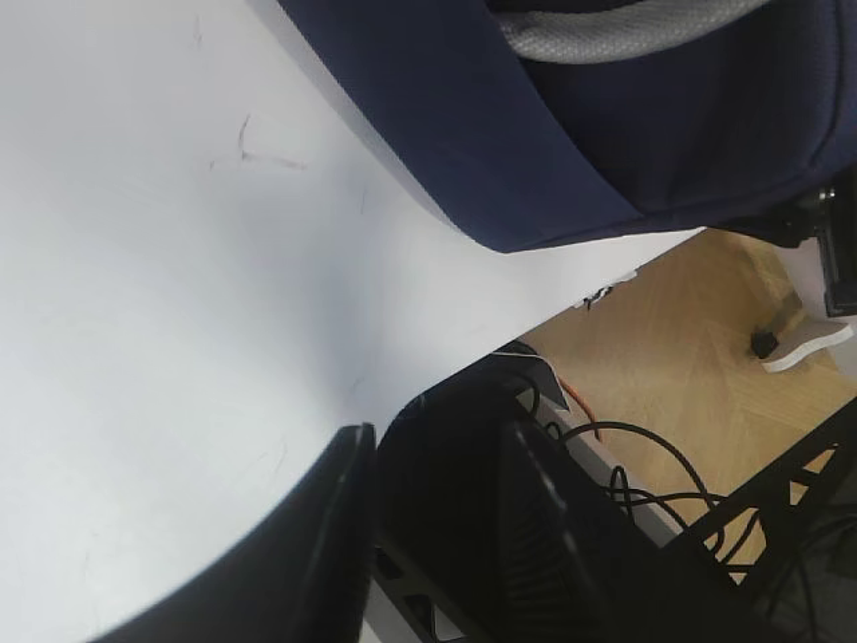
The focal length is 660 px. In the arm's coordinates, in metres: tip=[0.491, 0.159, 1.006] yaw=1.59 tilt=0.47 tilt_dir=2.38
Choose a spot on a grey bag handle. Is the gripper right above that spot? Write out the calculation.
Grey bag handle: pixel (644, 27)
Where the gripper would land: (284, 346)
Gap right in the image ~ 0.086 m
Gap up in the image ~ 0.112 m
Image right, in the arm's axes = (cos(yaw), sin(yaw)) = (cos(1.59), sin(1.59)) = (-0.019, 1.000)
Image up, in the arm's axes = (-sin(yaw), cos(yaw)) = (-1.000, -0.019)
Move = gap right * image right + gap up * image up = 0.086 * (-0.019, 1.000) + 0.112 * (-1.000, -0.019) = (-0.114, 0.084) m
New position = tip + move = (0.491, 0.159) + (-0.114, 0.084) = (0.377, 0.243) m
Length of the move = sqrt((-0.114)**2 + 0.084**2) = 0.142 m
Lined up (within 0.02 m)? 0.142 >= 0.02, so no
